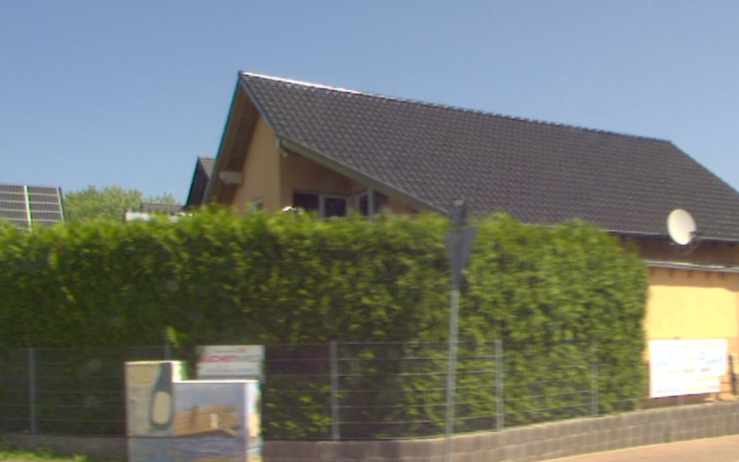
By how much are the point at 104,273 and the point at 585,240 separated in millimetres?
7234

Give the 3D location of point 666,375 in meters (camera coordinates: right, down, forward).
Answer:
(5.32, 2.45, 14.63)

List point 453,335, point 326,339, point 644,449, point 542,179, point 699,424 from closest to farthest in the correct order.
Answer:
point 453,335, point 326,339, point 644,449, point 699,424, point 542,179

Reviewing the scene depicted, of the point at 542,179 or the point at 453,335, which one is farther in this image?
the point at 542,179

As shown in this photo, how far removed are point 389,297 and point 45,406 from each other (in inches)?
224

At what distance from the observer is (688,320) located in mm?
15568

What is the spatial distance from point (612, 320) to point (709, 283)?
373 cm

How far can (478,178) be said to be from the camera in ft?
70.1

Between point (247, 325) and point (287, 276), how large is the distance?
2.80 ft

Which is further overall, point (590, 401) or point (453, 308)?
point (590, 401)

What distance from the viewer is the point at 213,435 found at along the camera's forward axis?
11.4 meters

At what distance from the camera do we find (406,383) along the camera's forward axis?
11096 millimetres

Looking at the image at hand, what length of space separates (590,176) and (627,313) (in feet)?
35.1

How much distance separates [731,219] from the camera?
79.8ft

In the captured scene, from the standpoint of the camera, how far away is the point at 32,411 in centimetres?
1345

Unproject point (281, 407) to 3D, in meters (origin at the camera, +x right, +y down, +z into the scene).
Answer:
(-1.16, 2.27, 11.45)

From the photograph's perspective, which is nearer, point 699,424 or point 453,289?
point 453,289

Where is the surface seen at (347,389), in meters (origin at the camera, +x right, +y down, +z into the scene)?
(-0.28, 2.01, 11.24)

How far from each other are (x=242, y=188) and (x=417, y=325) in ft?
49.4

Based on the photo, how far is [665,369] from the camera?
1468cm

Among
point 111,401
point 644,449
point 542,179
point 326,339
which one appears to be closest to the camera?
point 326,339

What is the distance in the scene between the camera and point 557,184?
22.6 metres

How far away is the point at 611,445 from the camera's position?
1348 cm
